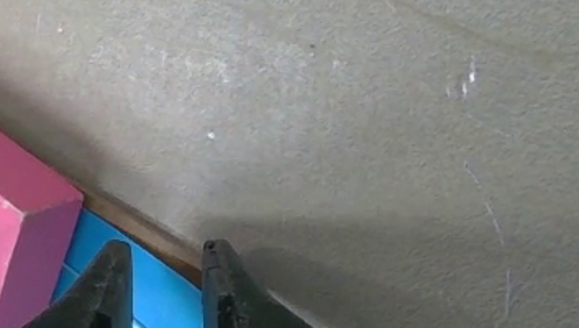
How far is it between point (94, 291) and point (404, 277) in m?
0.060

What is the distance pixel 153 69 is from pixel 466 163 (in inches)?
2.63

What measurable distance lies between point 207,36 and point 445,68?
0.047 meters

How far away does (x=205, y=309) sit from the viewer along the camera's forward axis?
143mm

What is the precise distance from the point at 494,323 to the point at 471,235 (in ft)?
0.054

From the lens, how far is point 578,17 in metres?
0.119

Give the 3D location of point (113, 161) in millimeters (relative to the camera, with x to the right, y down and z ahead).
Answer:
(-41, -1, 161)

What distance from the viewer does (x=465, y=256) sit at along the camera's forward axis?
0.133 m

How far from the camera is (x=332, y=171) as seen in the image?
0.460ft

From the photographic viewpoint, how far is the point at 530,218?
0.127m

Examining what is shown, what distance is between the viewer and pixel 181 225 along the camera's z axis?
0.511 ft

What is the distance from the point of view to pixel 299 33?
0.452 ft

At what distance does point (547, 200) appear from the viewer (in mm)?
126

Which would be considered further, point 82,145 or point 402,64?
point 82,145

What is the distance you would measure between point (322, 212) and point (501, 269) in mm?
34

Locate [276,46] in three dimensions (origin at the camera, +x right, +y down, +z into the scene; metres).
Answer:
(-0.003, -0.023, 0.140)

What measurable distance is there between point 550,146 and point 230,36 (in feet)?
0.202

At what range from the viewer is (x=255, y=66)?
0.143 meters

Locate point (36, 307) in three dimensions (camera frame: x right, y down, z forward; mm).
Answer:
(-60, 34, 163)
